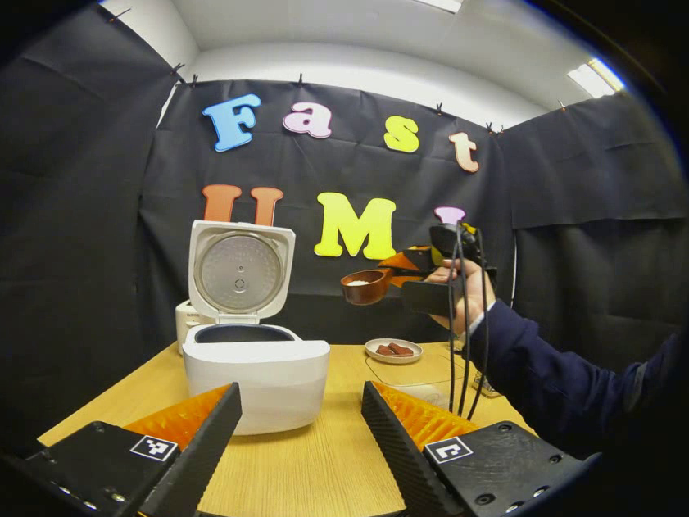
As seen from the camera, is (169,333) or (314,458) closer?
(314,458)

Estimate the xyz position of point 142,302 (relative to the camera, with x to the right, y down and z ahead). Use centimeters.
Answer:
(-77.0, 18.4, 77.5)

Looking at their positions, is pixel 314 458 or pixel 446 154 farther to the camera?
pixel 446 154

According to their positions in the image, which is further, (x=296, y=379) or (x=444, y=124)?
(x=444, y=124)

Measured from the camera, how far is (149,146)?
0.77 m

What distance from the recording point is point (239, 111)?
3.026ft

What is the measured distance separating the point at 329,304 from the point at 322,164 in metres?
0.64

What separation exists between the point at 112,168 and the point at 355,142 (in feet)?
3.25

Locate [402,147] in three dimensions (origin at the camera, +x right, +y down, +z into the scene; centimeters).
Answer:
(27.8, -57.8, 108.4)

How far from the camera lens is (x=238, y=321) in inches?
21.15

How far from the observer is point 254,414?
297 mm

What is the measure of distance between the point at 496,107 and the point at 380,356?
1731 mm

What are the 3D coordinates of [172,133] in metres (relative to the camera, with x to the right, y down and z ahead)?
(-0.717, -0.637, 0.832)

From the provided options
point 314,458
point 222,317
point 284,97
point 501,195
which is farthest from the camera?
point 501,195

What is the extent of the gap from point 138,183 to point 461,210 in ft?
4.45

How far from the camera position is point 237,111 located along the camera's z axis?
921 mm

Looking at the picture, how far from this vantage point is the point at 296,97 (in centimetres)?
99.1

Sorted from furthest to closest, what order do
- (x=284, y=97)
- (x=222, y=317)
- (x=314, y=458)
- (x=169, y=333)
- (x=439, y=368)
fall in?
1. (x=284, y=97)
2. (x=169, y=333)
3. (x=439, y=368)
4. (x=222, y=317)
5. (x=314, y=458)

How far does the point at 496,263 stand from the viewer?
3.563 feet

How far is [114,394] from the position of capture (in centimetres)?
28.8

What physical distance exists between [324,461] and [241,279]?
1.452 ft

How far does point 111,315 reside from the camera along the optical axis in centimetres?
62.2

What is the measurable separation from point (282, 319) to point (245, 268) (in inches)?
18.29
